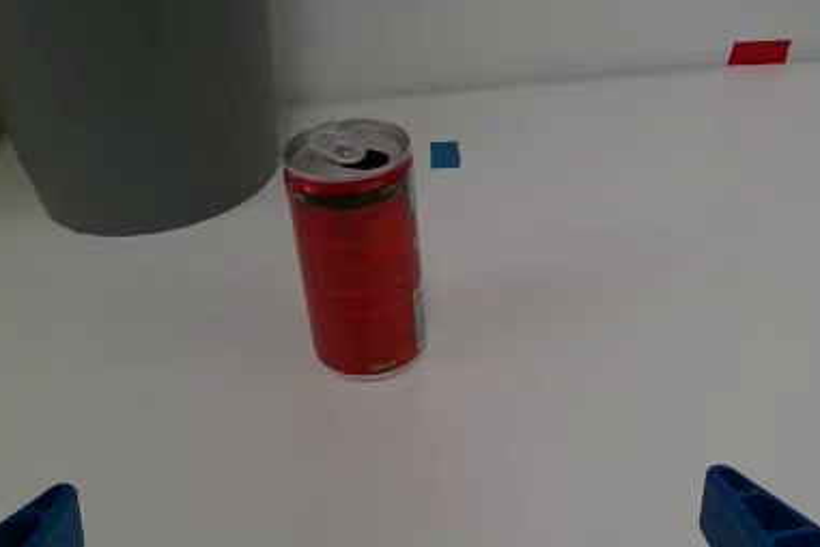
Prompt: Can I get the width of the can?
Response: 2 inches

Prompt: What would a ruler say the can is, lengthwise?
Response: 4 inches

